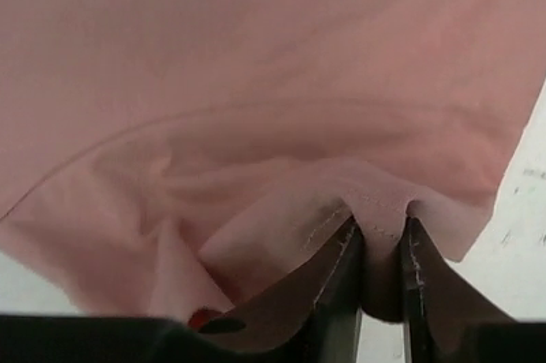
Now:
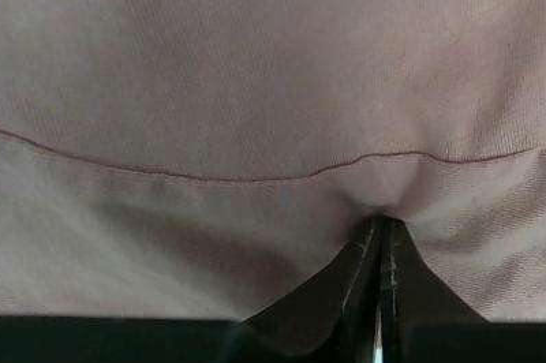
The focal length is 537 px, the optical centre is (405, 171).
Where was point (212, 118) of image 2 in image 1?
out of view
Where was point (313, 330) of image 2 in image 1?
on the gripper
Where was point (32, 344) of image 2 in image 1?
on the gripper
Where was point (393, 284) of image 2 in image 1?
on the gripper
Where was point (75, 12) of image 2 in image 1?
out of view
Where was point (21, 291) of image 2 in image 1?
out of view
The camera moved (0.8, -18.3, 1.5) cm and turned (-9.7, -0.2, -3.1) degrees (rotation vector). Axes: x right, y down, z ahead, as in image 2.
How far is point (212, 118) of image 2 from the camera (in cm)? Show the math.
Match in image 1: out of view, so can't triangulate
Estimated depth ~ 12.3 cm
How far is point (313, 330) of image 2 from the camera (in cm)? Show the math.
Match in image 1: it moves with the camera, so can't triangulate
Estimated depth ~ 7.4 cm
